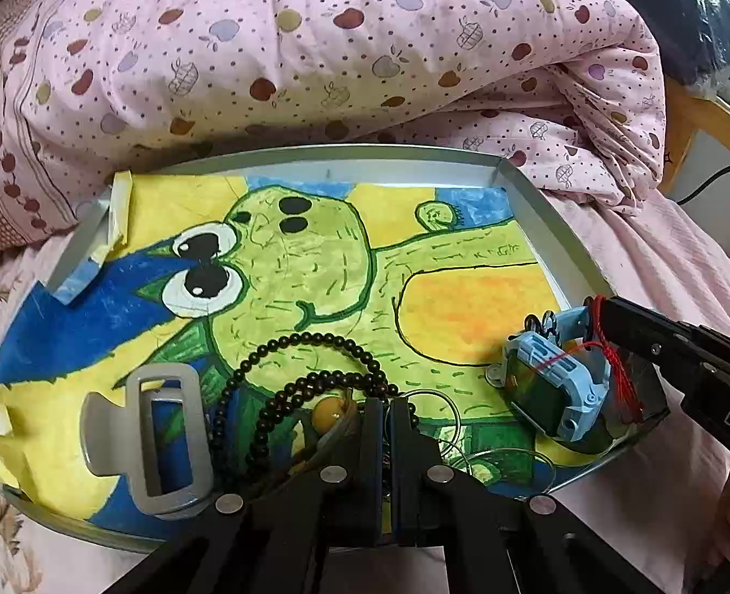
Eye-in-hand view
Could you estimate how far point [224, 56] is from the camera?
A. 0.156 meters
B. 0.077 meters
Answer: A. 0.156 meters
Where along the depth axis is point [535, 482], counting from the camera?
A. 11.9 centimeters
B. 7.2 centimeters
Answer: A. 11.9 centimeters
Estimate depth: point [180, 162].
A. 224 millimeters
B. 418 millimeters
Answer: A. 224 millimeters
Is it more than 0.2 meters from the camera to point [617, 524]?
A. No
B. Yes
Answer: A. No
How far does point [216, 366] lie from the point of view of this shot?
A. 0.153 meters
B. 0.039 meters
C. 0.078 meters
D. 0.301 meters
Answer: A. 0.153 meters
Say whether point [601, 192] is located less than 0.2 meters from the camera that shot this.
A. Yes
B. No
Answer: B. No
